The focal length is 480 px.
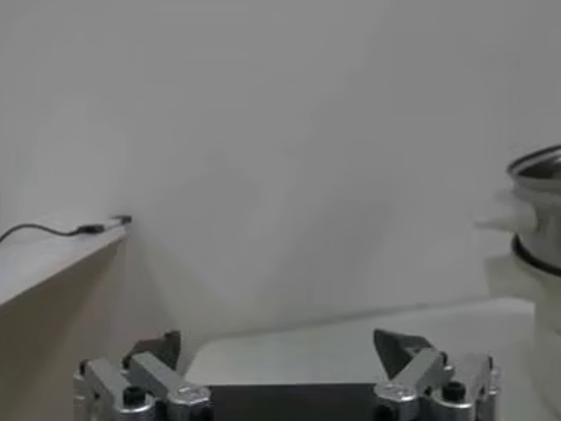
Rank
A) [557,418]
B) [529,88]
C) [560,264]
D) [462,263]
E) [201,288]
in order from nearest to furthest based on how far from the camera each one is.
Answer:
[560,264] < [557,418] < [529,88] < [462,263] < [201,288]

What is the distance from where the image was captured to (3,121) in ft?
2.413

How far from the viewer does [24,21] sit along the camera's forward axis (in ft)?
2.312

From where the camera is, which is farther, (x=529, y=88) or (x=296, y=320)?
(x=296, y=320)

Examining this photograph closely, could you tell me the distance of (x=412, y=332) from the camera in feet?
2.107

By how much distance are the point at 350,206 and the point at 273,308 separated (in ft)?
0.649

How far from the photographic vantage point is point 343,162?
27.11 inches

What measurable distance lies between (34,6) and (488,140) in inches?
26.67

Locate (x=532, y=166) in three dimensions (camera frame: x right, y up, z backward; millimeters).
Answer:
(238, 41, -470)

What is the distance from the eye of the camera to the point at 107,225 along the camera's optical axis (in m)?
0.705

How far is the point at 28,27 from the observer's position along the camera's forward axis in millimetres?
705

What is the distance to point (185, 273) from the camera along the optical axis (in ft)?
2.449

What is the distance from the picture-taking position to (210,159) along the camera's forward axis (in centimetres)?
70.9

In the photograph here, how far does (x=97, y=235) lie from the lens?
65.6 centimetres

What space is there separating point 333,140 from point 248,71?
0.504ft

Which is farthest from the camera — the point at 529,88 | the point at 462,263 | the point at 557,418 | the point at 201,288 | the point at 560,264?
the point at 201,288

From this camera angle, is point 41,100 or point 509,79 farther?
point 41,100

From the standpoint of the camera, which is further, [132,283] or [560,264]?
[132,283]

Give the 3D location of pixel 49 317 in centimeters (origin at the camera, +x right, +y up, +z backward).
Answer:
(-39.4, -18.1, -78.8)

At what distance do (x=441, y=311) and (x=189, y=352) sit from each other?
392mm

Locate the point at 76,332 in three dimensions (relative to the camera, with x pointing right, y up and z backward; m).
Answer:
(-0.346, -0.205, -0.788)

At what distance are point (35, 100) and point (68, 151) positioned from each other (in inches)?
3.60

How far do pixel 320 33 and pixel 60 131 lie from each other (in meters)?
0.415
